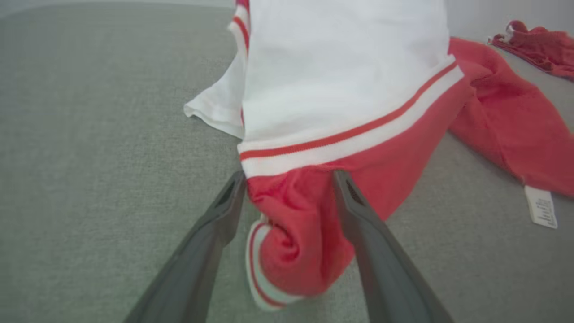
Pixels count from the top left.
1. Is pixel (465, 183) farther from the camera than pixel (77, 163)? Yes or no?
Yes
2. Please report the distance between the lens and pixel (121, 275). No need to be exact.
10 centimetres
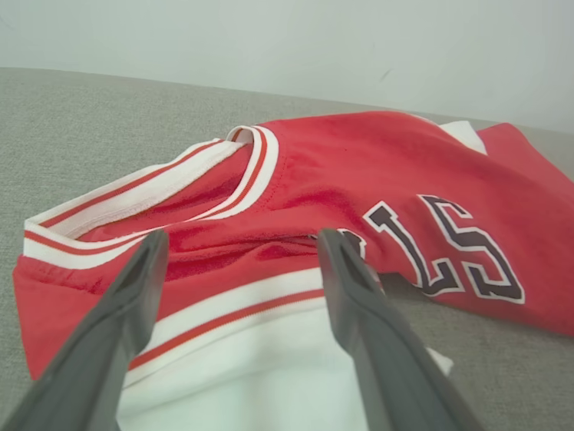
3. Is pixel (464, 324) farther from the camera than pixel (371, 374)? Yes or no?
Yes
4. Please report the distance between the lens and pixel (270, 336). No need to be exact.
16 centimetres
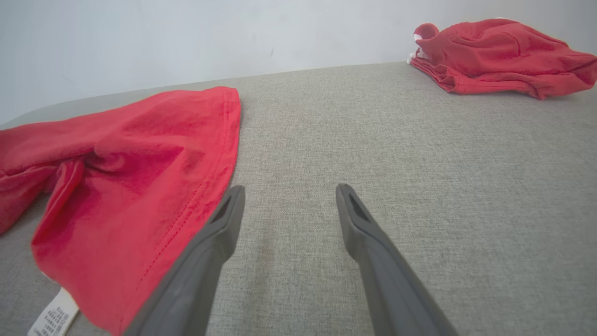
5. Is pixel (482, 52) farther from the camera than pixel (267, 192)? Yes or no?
Yes
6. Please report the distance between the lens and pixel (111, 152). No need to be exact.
17 centimetres
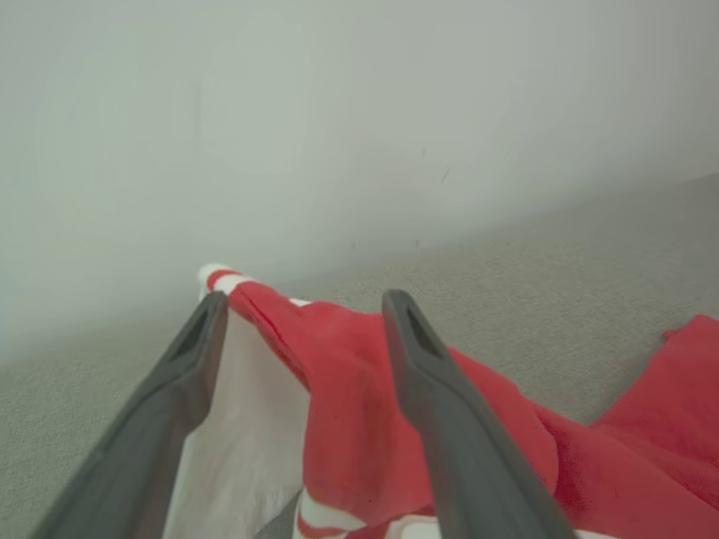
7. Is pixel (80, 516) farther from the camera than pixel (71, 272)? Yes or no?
No
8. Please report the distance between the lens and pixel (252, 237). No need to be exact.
45 centimetres
